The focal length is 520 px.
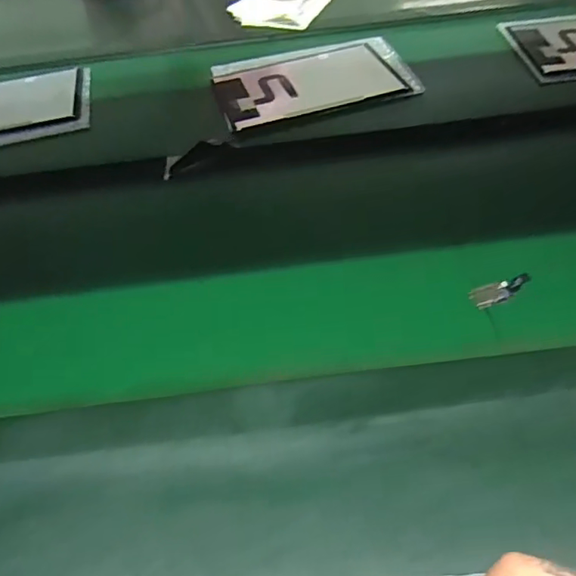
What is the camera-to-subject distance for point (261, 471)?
39.4cm

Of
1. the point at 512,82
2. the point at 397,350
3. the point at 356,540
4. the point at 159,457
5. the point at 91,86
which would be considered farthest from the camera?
the point at 91,86

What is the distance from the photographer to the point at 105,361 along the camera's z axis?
0.600 m

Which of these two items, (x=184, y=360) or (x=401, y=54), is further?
(x=401, y=54)

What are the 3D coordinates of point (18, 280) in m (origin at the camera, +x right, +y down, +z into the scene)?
(-0.432, -0.012, 0.840)

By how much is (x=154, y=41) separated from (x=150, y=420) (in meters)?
1.078

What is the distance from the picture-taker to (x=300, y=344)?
64.3 centimetres

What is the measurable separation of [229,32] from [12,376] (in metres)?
0.901

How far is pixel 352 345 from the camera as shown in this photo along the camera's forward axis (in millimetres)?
630

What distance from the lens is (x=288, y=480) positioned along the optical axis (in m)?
0.387

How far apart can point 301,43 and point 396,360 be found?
0.527 metres

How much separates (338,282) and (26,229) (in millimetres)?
501

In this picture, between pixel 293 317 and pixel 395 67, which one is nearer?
pixel 293 317

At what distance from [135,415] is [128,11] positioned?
3.585ft

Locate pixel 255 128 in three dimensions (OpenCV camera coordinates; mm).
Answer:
(-42, -210, 691)

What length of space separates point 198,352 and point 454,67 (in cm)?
54.0

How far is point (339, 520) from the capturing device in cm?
36.4

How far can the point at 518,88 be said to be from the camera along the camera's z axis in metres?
0.713

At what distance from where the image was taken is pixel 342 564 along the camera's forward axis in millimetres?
351

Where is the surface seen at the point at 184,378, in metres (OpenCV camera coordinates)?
(-0.123, 0.108, 0.624)

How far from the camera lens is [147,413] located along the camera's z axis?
41.9cm

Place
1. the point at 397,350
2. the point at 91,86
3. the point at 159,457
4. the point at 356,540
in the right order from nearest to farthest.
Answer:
the point at 356,540
the point at 159,457
the point at 397,350
the point at 91,86

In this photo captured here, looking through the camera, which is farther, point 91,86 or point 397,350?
point 91,86
